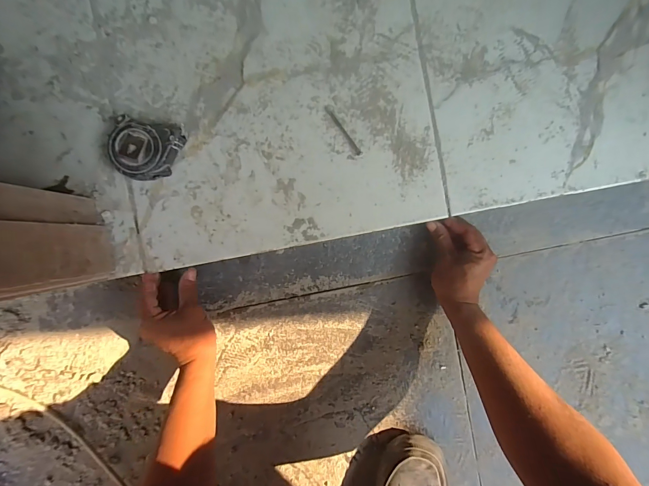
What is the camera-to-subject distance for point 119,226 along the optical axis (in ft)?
1.357

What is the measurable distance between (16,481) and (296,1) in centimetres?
77.0

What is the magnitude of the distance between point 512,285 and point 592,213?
16.1 centimetres

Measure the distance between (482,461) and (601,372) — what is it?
0.741 feet

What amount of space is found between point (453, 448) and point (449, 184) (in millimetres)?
395

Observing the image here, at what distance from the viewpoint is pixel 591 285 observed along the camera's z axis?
0.493 meters

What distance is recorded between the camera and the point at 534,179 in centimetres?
43.9

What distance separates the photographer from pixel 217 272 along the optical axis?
1.532 ft

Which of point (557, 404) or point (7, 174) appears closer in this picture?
point (557, 404)

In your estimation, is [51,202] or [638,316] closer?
[51,202]

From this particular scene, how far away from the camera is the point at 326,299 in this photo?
47.7 centimetres

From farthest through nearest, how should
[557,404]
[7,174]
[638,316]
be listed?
[638,316]
[7,174]
[557,404]

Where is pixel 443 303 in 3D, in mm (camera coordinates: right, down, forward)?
(156, 80, 429)

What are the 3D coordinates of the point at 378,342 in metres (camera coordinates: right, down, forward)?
(0.080, 0.146, 0.482)

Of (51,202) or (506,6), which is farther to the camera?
(506,6)

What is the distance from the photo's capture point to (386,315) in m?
0.481

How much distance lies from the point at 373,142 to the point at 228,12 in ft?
0.814

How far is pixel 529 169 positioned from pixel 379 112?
21.5cm

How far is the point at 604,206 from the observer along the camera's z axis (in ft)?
1.604

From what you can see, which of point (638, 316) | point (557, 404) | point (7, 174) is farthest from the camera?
point (638, 316)

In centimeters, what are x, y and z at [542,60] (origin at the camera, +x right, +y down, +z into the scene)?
(29.1, -24.5, 43.7)

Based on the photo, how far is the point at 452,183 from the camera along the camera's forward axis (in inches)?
16.99

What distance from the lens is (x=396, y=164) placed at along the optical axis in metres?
0.428
